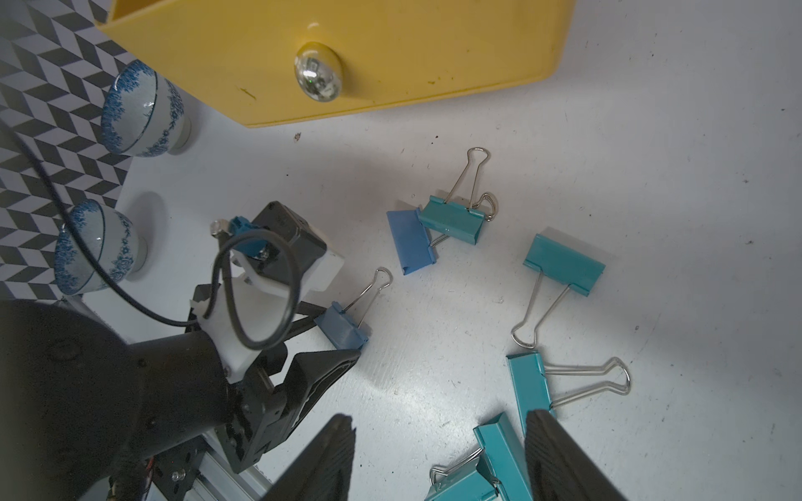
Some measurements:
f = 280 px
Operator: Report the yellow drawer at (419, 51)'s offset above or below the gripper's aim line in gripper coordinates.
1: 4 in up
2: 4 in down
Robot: 1
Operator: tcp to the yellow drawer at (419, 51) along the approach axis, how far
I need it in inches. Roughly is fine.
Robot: 3 in
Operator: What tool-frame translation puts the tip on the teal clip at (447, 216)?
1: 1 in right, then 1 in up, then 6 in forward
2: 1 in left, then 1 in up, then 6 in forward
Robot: 1
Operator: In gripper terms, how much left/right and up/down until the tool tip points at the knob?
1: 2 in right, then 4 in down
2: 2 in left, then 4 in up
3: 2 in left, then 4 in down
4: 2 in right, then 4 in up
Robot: 2
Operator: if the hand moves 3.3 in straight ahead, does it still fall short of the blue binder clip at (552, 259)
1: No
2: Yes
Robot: 2
